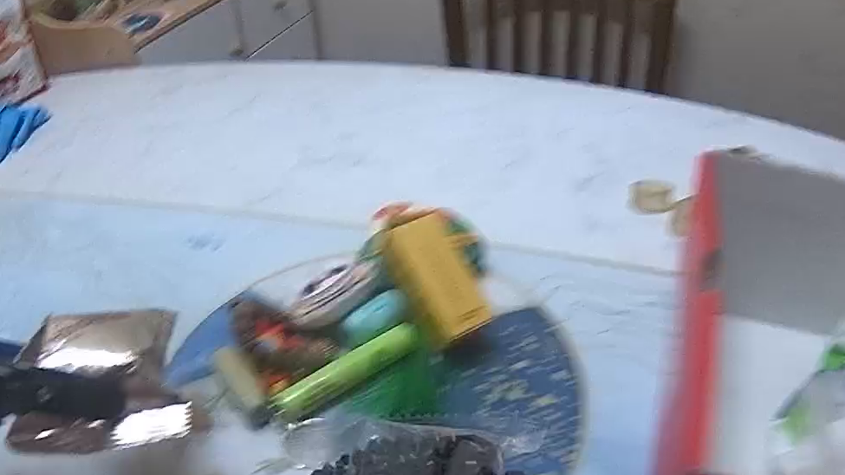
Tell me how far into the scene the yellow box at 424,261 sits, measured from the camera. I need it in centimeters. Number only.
35
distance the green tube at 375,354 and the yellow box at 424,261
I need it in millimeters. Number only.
58
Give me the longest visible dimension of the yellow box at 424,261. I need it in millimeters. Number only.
71
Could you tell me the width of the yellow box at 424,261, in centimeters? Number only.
4
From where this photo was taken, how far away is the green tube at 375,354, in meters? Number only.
0.35
